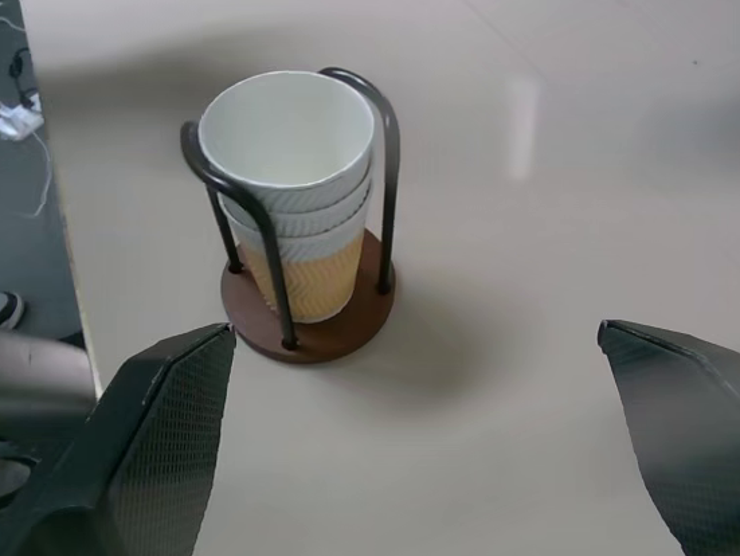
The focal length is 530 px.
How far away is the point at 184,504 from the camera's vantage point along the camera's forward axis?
0.248ft

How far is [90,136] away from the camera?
0.396 m

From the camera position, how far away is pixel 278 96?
236mm

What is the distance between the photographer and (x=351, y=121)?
23.4cm

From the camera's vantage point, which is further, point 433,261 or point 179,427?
point 433,261

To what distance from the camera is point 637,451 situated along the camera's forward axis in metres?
0.090

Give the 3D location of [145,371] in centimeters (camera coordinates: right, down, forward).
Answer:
(-3.1, 1.3, 7.3)

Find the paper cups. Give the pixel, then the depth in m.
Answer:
[292,191], 0.207 m

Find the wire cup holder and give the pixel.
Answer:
[304, 329]

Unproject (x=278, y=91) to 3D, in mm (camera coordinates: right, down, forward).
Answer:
(-40, -82, 236)

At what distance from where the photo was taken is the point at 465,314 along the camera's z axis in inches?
12.48

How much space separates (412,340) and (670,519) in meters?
0.229

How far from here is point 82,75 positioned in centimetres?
43.5

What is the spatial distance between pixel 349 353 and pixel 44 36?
0.408 meters

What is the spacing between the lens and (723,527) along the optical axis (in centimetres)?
6.8

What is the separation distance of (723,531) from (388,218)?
0.214 meters

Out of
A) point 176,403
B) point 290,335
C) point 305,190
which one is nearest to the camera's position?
point 176,403

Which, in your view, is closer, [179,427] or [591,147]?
[179,427]

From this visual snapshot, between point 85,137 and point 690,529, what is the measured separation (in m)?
0.436
